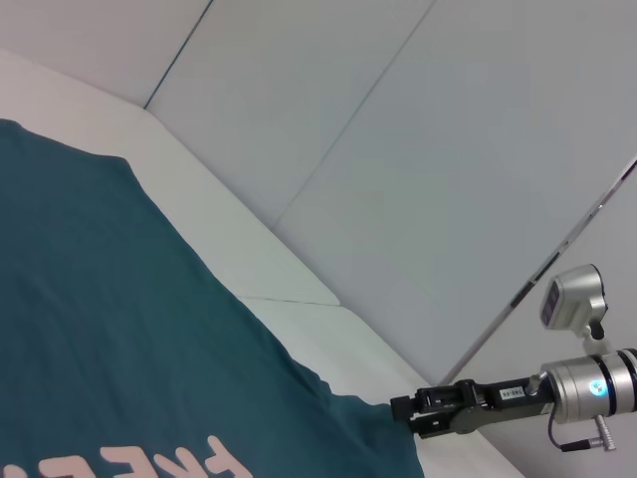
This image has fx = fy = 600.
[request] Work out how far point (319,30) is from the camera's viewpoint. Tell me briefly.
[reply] The camera sees point (319,30) at a depth of 99.2 centimeters.
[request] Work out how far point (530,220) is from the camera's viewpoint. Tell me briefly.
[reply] The camera sees point (530,220) at a depth of 82.4 centimeters.
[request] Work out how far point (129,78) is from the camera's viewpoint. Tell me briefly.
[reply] The camera sees point (129,78) at a depth of 110.9 centimeters.
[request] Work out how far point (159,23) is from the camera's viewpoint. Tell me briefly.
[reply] The camera sees point (159,23) at a depth of 108.4 centimeters.
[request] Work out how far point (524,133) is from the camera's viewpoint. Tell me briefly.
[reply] The camera sees point (524,133) at a depth of 82.6 centimeters.
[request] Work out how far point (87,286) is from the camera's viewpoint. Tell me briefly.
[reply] The camera sees point (87,286) at a depth of 50.2 centimeters.
